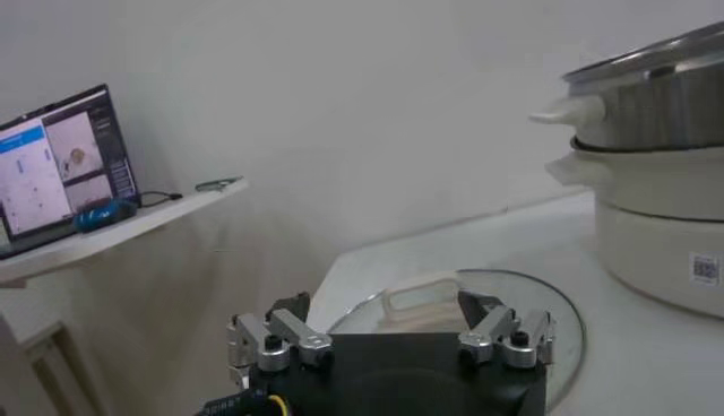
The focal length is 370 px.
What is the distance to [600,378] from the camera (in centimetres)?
28.4

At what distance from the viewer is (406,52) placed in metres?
0.667

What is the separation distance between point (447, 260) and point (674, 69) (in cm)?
37.6

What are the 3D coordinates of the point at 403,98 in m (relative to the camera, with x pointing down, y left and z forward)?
(-0.209, -0.070, 0.691)

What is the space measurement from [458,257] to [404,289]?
8.64 inches

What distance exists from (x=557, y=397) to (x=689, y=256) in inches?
6.00

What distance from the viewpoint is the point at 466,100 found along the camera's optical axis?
0.672m

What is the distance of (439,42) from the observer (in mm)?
653

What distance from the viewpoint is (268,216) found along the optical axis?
0.805 m

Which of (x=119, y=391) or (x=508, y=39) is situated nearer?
(x=508, y=39)

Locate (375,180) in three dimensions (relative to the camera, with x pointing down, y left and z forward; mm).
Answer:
(-62, -19, 742)

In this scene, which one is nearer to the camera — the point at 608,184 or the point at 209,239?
the point at 608,184

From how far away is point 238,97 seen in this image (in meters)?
0.746

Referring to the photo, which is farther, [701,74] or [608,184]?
[608,184]

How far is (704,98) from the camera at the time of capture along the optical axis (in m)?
0.248

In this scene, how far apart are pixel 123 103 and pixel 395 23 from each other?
1.961 ft

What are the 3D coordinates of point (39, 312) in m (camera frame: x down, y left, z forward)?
(0.276, 0.892, 1.005)

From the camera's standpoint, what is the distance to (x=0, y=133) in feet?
2.530

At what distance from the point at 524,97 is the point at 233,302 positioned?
76.2 cm

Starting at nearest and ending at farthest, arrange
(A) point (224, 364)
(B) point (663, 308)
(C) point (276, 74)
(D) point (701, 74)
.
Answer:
1. (D) point (701, 74)
2. (B) point (663, 308)
3. (C) point (276, 74)
4. (A) point (224, 364)

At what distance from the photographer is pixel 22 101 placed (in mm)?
833

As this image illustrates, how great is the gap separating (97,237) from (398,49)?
0.546 metres

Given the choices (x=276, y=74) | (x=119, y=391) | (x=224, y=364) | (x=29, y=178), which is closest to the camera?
(x=276, y=74)
